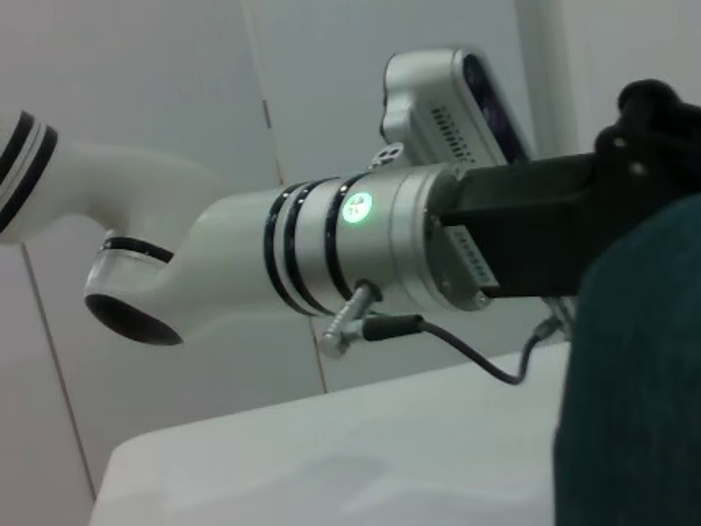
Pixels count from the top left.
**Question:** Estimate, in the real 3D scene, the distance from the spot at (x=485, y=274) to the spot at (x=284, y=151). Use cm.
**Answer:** 88.2cm

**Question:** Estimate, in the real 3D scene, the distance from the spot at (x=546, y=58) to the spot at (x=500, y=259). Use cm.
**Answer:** 86.6cm

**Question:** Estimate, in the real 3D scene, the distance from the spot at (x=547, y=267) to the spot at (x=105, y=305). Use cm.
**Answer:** 20.2cm

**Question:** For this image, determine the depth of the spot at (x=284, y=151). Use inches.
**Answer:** 47.0in

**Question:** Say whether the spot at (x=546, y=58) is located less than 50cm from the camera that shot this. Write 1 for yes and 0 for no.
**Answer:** 0

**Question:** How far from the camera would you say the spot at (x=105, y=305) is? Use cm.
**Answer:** 42.7cm

